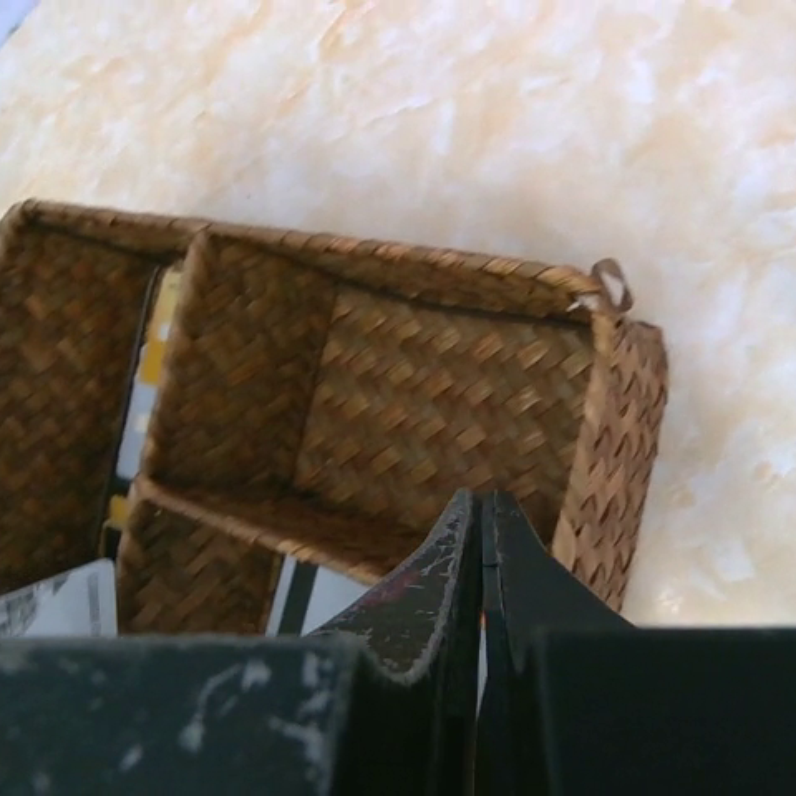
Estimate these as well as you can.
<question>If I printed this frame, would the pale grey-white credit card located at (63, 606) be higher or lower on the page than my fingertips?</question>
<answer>lower</answer>
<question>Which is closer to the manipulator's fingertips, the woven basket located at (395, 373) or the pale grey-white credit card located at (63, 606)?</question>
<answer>the pale grey-white credit card</answer>
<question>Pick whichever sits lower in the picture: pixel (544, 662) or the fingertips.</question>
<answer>pixel (544, 662)</answer>
